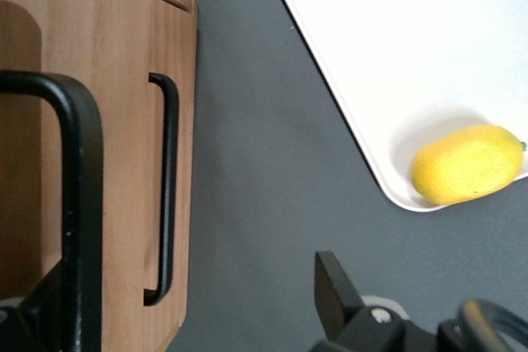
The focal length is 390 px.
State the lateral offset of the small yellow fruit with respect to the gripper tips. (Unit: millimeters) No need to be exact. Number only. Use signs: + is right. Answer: 198
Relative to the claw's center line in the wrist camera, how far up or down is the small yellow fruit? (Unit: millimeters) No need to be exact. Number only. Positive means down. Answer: -10
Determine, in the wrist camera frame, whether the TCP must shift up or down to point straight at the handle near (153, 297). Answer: down
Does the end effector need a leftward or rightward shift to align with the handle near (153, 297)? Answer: left
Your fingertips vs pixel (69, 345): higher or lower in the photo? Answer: higher
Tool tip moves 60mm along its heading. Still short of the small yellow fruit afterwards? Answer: yes
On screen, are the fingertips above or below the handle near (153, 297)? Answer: above
